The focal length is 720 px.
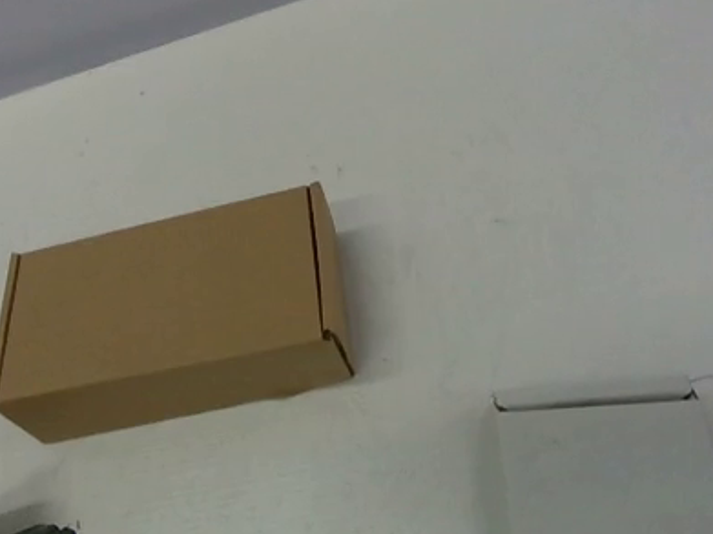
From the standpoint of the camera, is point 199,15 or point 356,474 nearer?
point 356,474

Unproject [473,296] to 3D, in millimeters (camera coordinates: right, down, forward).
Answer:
(56, 14, 362)

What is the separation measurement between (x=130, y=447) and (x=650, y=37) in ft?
1.189

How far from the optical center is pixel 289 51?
0.477m

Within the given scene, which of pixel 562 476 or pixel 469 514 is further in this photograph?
pixel 469 514

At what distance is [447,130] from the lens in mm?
417

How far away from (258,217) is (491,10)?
0.219 metres

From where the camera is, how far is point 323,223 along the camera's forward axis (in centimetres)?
34.7

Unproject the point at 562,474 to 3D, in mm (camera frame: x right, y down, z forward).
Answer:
(79, 80, 289)

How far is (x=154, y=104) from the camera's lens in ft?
1.571

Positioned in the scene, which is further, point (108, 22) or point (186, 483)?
point (108, 22)

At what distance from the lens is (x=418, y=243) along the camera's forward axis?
0.383m

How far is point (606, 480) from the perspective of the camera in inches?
11.21

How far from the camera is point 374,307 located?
0.370 m

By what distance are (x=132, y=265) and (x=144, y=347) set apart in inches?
1.85

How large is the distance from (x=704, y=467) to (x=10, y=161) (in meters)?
0.448

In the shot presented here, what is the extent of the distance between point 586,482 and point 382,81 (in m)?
0.264

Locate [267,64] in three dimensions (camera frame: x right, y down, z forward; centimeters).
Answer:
(-6.0, -13.5, 47.4)

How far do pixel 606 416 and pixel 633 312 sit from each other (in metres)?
0.065

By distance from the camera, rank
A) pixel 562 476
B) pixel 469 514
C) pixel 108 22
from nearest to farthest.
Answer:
pixel 562 476, pixel 469 514, pixel 108 22

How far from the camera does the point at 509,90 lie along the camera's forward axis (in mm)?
422

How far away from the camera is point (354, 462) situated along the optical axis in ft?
1.093

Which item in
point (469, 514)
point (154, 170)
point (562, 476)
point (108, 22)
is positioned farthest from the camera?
point (108, 22)
